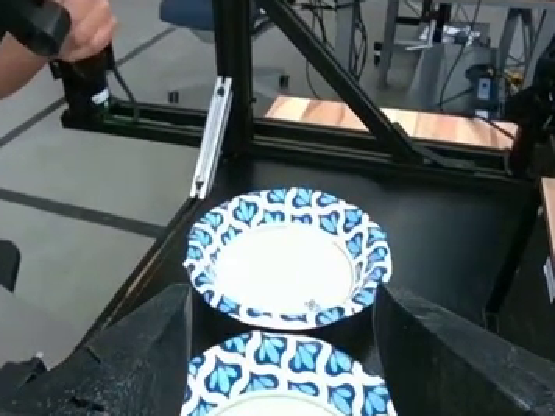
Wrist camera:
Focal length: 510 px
Q1. Depth estimate for point (393, 24), please. Tell me briefly.
A1. In camera coordinates, point (393, 24) has a depth of 2.845 metres.

Q2. Distance, point (445, 83) to point (434, 351)? Tell me briefly.
A2. A straight line from point (445, 83) to point (434, 351) would be 2.790 metres long.

Q3. Identify the one closer to the camera: point (88, 376) or point (445, 83). Tell me briefly.
A3. Point (88, 376) and point (445, 83) differ in depth, and the closer of them is point (88, 376).

Q4. Compared with point (97, 155), is point (281, 100) closer to the camera? (yes/no)
A4. yes

Q5. Point (268, 181) — depth? Tell me briefly.
A5. In this image, the depth of point (268, 181) is roughly 0.633 metres.

Q6. From the camera, how far is point (434, 351)? Tell me briefly.
A6. Point (434, 351) sits 0.081 metres from the camera.

Q7. Find the real distance, not the image one, between point (393, 24) and point (97, 155). Tell me briefly.
A7. A straight line from point (393, 24) to point (97, 155) would be 1.733 metres long.

